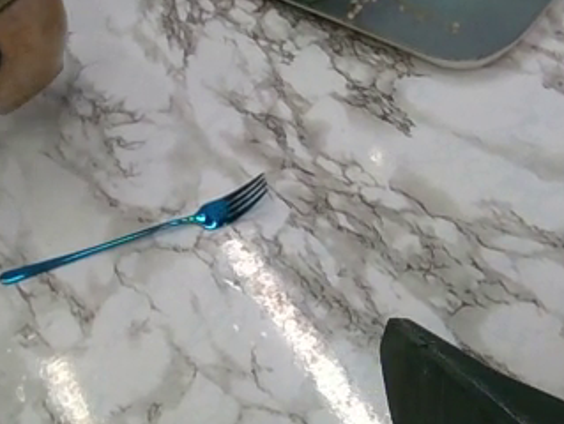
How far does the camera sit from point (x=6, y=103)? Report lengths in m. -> 0.508 m
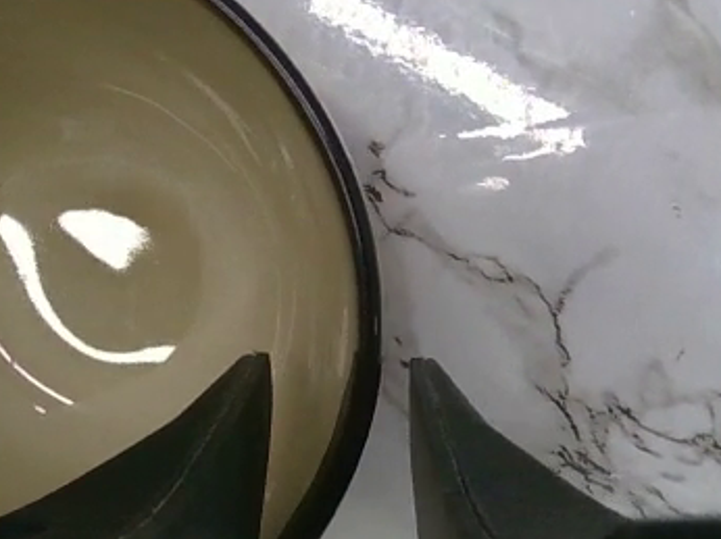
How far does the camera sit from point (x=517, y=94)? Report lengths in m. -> 0.177 m
